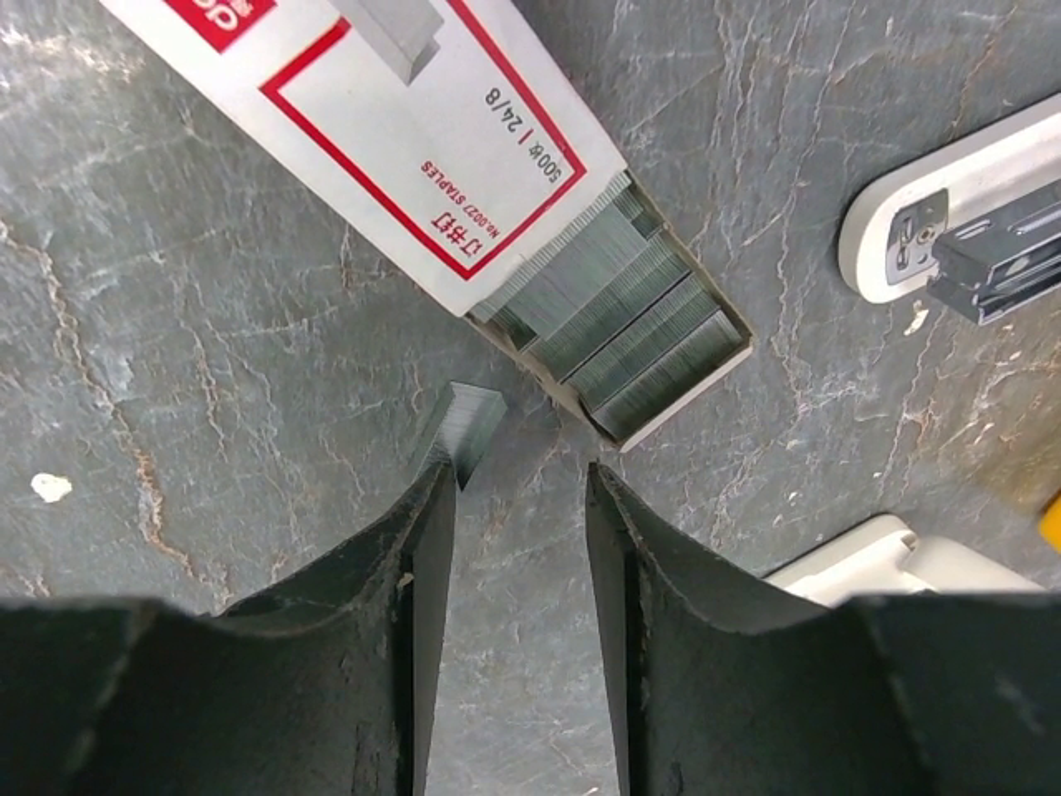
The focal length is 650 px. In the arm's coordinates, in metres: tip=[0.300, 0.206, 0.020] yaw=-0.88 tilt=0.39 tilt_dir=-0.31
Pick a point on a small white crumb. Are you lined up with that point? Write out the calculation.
Small white crumb: at (53, 488)
Where the gripper would land: (507, 456)
Offset right in the picture: about -0.090 m
Offset up in the picture: about 0.017 m (measured parallel to the ground, though from here the point appears below the landing spot)
Picture right, in the arm's axes = (cos(yaw), sin(yaw)) = (cos(-0.88), sin(-0.88)) = (0.637, -0.771)
Picture up, in the arm's axes = (-sin(yaw), cos(yaw)) = (0.771, 0.637)
Move = offset right * picture right + offset up * picture up = -0.090 * (0.637, -0.771) + 0.017 * (0.771, 0.637) = (-0.044, 0.080) m
Target = tip + move = (0.300, 0.206) + (-0.044, 0.080) = (0.256, 0.286) m
Length of the move = sqrt((-0.044)^2 + 0.080^2) = 0.091 m
Lined up (within 0.02 m)? 0.091 >= 0.02, so no
